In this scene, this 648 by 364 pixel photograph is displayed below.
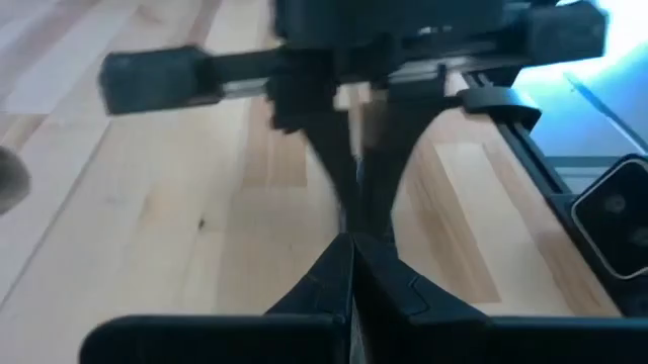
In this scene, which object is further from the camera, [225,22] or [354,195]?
[225,22]

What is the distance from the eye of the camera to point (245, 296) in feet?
0.483

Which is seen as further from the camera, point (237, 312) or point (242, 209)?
point (242, 209)

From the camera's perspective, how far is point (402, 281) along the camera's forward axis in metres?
0.071

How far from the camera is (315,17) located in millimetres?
107

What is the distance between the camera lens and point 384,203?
147 millimetres

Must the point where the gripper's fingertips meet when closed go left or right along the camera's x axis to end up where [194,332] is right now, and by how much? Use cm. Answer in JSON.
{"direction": "left", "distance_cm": 2.4}

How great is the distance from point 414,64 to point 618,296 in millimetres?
146

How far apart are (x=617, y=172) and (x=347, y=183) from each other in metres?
0.126

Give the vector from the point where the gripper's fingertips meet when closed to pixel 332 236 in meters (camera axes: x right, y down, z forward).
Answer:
(-0.007, 0.007, 0.061)

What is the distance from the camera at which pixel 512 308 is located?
14.9cm

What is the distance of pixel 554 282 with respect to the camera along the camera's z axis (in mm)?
159

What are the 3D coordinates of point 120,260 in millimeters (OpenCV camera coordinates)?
(-99, 36, 156)

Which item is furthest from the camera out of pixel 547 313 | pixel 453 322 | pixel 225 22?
pixel 225 22

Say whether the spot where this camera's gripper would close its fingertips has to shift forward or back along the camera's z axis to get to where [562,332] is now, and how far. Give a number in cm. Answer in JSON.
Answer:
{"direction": "back", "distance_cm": 7.5}

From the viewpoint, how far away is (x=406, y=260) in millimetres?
163

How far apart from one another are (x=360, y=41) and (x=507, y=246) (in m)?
0.131

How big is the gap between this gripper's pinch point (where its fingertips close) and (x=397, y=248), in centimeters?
6.5

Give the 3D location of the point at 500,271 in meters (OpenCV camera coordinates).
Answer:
(0.086, 0.043, 0.161)

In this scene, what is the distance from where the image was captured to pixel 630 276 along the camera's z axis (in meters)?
0.144

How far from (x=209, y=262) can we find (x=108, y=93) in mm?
85

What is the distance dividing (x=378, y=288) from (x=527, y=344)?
0.039 metres

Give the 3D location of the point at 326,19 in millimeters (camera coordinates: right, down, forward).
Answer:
(0, -54, 107)

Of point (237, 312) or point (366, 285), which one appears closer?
point (366, 285)

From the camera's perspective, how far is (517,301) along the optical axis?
151 mm

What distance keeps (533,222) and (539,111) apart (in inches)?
4.45

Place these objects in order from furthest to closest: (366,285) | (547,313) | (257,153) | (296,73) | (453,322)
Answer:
1. (257,153)
2. (547,313)
3. (296,73)
4. (366,285)
5. (453,322)
